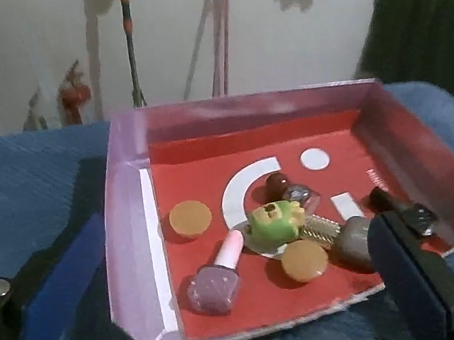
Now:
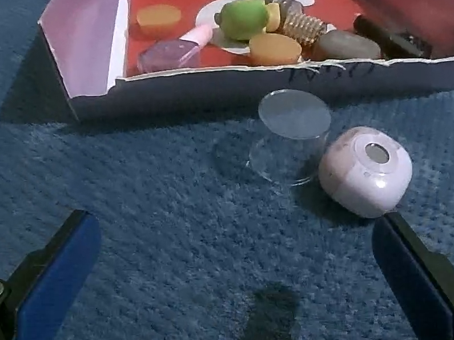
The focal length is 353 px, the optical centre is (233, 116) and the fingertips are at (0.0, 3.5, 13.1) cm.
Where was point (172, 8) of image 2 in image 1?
[202, 207]
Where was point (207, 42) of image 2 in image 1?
[241, 251]
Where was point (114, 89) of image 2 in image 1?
out of view
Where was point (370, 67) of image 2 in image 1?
[386, 291]
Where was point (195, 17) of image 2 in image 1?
[221, 205]
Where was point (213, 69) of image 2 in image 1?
[263, 333]
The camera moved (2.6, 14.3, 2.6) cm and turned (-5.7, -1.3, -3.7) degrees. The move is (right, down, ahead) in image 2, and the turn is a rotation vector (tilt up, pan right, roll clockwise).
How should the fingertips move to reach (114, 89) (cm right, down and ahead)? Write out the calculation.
Match in image 1: out of view, so can't triangulate
Depth ≈ 17.6 cm
Right of the camera ≈ -6.2 cm
Down from the camera ≈ -1.4 cm
From the fingertips = (right, down, depth) − fingertips = (-6.2, -1.4, 17.6) − (0.0, 3.5, 13.1) = (-6.2, -4.9, 4.5) cm
Between the fingers? no
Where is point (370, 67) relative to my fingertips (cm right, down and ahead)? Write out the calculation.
Match in image 1: (386, 291)
Lens distortion: too large to triangulate
Depth ≈ 20.7 cm
Right of the camera ≈ 8.5 cm
Down from the camera ≈ -3.1 cm
From the fingertips = (right, down, depth) − fingertips = (8.5, -3.1, 20.7) − (0.0, 3.5, 13.1) = (8.5, -6.6, 7.6) cm
Between the fingers? no
